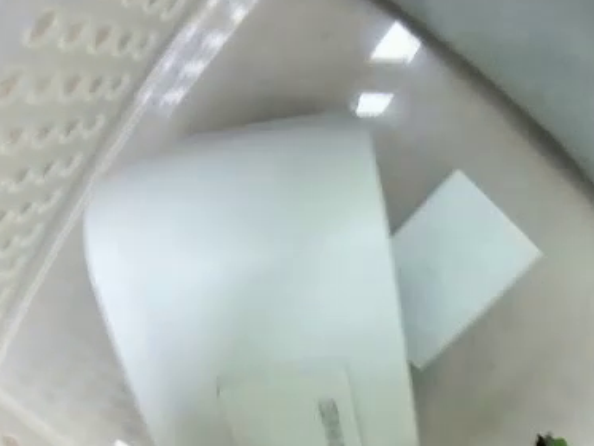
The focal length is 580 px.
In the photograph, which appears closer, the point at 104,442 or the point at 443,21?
the point at 443,21

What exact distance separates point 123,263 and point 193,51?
8.4cm

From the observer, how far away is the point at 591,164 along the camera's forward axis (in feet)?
0.43

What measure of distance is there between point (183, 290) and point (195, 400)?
0.02 metres

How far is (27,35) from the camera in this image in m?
0.09

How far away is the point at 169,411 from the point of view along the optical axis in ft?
0.29

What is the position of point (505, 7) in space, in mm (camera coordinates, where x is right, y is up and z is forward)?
(42, 46, 109)

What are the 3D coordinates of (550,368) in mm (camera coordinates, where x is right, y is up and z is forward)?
(80, -45, 166)

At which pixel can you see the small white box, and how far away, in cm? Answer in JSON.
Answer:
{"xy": [276, 427], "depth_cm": 8.6}

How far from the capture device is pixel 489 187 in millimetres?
153

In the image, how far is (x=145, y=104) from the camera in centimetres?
15.3

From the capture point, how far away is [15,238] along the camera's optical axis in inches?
5.52

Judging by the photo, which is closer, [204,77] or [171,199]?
[171,199]

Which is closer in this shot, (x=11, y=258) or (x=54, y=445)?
(x=11, y=258)

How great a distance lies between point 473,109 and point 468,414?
3.74 inches

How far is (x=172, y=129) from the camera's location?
155mm

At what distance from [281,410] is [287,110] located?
8.8 centimetres

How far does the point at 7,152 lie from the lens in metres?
0.11
